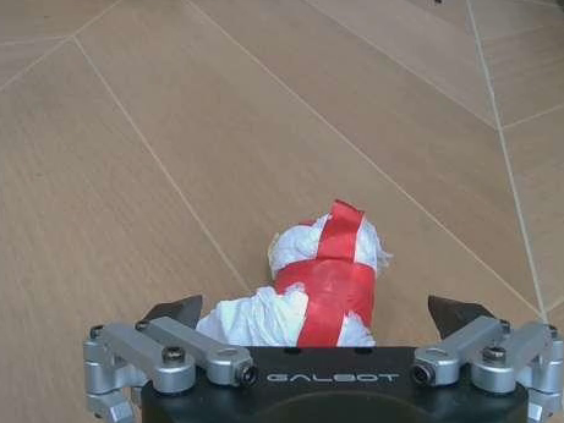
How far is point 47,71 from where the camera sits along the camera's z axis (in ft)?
1.31

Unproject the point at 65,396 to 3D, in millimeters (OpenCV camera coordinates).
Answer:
(-97, 83, 218)

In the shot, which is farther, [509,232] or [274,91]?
[274,91]

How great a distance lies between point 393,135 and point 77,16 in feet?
1.10

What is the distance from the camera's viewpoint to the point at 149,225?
29.5 centimetres

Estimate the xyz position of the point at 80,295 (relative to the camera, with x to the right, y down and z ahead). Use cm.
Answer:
(-10.6, 4.4, 25.5)

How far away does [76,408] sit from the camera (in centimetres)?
21.5

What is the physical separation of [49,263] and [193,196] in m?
0.10

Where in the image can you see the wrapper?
[317, 284]

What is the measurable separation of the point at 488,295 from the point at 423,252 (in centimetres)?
4.6

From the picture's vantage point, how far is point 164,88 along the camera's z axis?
404mm

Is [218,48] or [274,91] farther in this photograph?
[218,48]

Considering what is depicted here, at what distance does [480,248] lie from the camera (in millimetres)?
317

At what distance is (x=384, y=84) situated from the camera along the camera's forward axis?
0.46 metres

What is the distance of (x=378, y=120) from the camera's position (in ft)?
1.35

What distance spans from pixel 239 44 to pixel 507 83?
28.3cm

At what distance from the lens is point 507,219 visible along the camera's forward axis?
34.2cm

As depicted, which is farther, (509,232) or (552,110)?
(552,110)
